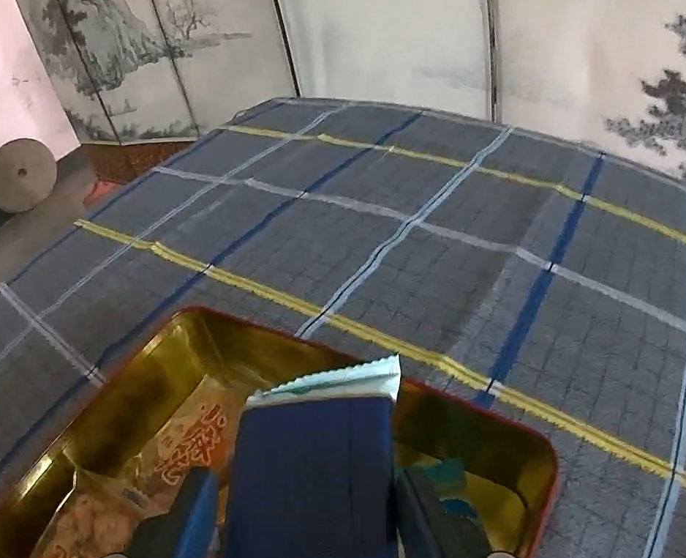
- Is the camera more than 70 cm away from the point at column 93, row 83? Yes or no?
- Yes.
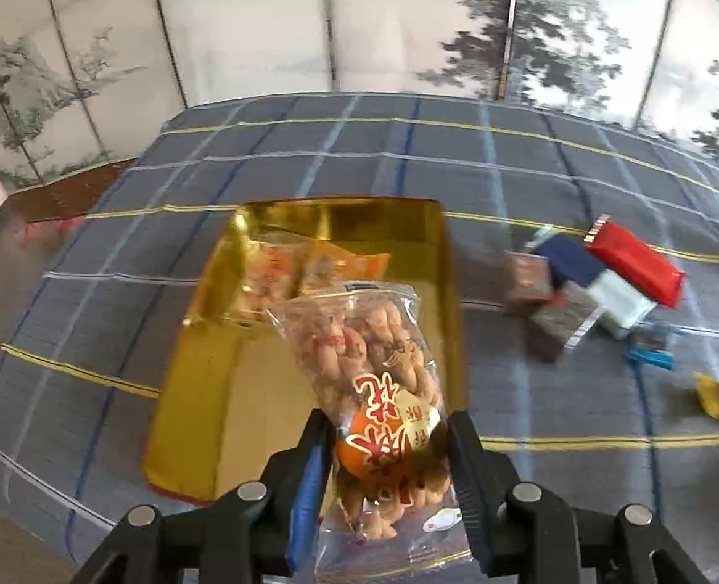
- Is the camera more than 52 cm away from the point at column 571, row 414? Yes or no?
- No.
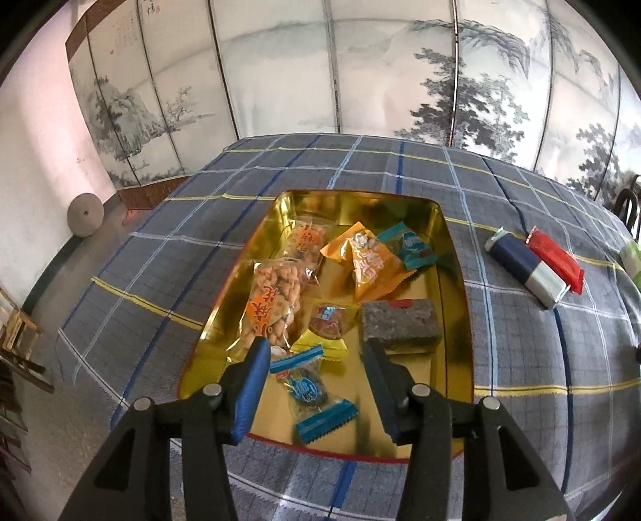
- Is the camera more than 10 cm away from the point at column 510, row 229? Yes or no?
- Yes.
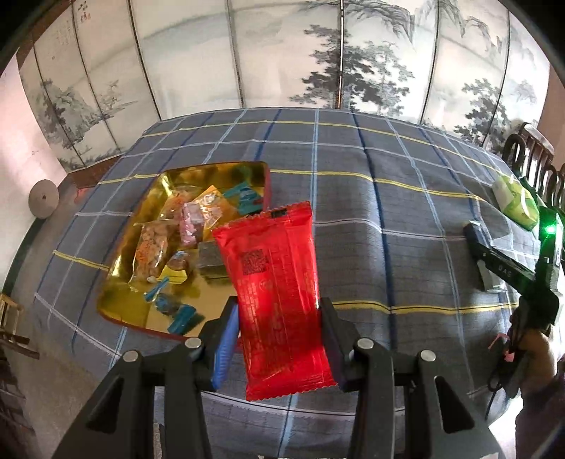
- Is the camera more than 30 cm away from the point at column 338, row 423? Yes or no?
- No.
